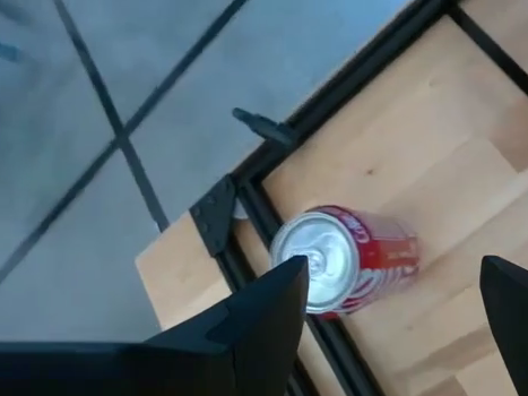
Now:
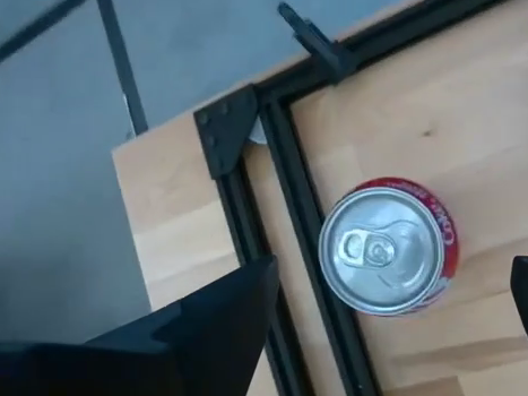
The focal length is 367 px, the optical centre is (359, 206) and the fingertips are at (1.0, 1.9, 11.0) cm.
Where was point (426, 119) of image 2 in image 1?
[367, 160]
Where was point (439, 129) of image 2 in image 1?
[378, 165]
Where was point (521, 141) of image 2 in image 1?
[444, 154]
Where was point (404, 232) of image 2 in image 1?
[327, 243]
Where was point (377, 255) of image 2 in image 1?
[313, 265]
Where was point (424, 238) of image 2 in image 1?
[342, 242]
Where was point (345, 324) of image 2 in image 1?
[343, 352]
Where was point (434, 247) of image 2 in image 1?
[350, 247]
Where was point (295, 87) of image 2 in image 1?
[260, 167]
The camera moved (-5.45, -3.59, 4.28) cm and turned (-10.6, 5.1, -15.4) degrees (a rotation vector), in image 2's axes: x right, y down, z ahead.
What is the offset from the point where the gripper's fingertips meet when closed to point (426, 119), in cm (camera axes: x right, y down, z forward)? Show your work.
Match in image 1: (367, 160)
Lens distortion: small
Corrected for the turn = (367, 160) rotated by (10.6, -5.1, 15.4) degrees = (356, 89)
Disparity in x = 356 - 426 = -70 px
Pixels from centre = 356 - 359 = -3 px
Depth = (focal length * move right - pixels from centre * move ahead) / disparity = (367 * (-5.45) - (-3) * 4.28) / (-70) = (-2000.15 - (-12.84)) / (-70) = -1987.31 / (-70) = 28.4 cm
Right of the camera = (x - centre x) * depth / focal length = (426 - 359) * 28.4 / 367 = 5.2 cm
Down from the camera = (y - centre y) * depth / focal length = (119 - 206) * 28.4 / 367 = -6.7 cm
From the fingertips = (right, down, depth) - fingertips = (5.2, -6.7, 28.4) - (1.0, 1.9, 11.0) = (4.2, -8.6, 17.4) cm
Between the fingers? no
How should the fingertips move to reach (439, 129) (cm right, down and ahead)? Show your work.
Match in image 1: (378, 165)
Lens distortion: small
Corrected for the turn = (378, 165) rotated by (10.6, -5.1, 15.4) degrees = (366, 97)
Disparity in x = 366 - 439 = -73 px
Pixels from centre = 366 - 359 = 7 px
Depth = (focal length * move right - pixels from centre * move ahead) / disparity = (367 * (-5.45) - 7 * 4.28) / (-73) = (-2000.15 - 29.96) / (-73) = -2030.11 / (-73) = 27.8 cm
Right of the camera = (x - centre x) * depth / focal length = (439 - 359) * 27.8 / 367 = 6.1 cm
Down from the camera = (y - centre y) * depth / focal length = (129 - 206) * 27.8 / 367 = -5.8 cm
From the fingertips = (right, down, depth) - fingertips = (6.1, -5.8, 27.8) - (1.0, 1.9, 11.0) = (5.1, -7.7, 16.8) cm
Between the fingers? no
